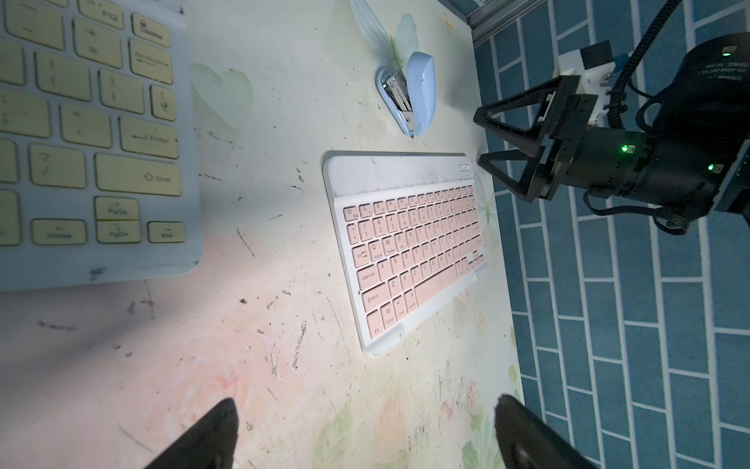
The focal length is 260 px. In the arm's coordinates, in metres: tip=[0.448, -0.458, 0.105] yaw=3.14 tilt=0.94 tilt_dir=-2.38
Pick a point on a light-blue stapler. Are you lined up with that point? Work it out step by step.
Light-blue stapler: pixel (414, 97)
Going straight down, the gripper lands at: (266, 354)
Gap right in the image ~ 0.114 m
Gap up in the image ~ 0.194 m
Image right, in the arm's axes = (cos(yaw), sin(yaw)) = (cos(3.14), sin(3.14)) = (-1.000, 0.002)
Image up, in the arm's axes = (-sin(yaw), cos(yaw)) = (-0.002, -1.000)
Move = gap right * image right + gap up * image up = 0.114 * (-1.000, 0.002) + 0.194 * (-0.002, -1.000) = (-0.114, -0.194) m
New position = tip + move = (0.448, -0.458) + (-0.114, -0.194) = (0.334, -0.652) m
Distance to move = sqrt((-0.114)**2 + (-0.194)**2) = 0.225 m
Lined up (within 0.02 m)? 0.225 >= 0.02, so no
